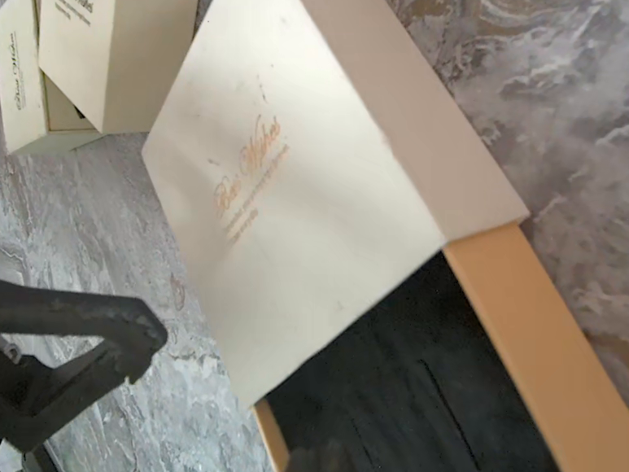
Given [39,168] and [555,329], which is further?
[39,168]

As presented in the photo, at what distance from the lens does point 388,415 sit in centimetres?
14.2

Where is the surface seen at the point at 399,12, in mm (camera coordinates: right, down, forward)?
(24, -58, 146)

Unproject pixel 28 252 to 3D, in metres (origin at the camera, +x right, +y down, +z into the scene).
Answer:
(-0.231, 0.010, 0.450)

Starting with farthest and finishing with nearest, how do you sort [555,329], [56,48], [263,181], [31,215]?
[31,215]
[56,48]
[263,181]
[555,329]

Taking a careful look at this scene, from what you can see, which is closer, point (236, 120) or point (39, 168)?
point (236, 120)

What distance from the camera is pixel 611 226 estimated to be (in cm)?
11.6

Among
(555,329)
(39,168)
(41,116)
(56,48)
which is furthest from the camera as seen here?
(39,168)

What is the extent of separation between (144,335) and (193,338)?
0.396ft

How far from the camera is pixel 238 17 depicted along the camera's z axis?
0.142 m

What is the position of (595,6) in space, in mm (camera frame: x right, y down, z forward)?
(59, -46, 110)

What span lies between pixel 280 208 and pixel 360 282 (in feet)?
0.100

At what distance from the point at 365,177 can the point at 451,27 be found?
0.158 ft

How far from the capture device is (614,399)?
0.116 meters

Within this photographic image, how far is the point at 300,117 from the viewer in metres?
0.130

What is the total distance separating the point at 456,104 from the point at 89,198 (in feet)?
0.854

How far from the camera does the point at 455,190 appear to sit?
0.117 meters

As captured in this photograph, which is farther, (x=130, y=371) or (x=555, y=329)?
(x=130, y=371)

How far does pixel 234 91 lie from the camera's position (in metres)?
0.148

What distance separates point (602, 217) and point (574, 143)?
0.053 ft

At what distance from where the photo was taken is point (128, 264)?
30.4 centimetres

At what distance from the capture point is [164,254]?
270 mm
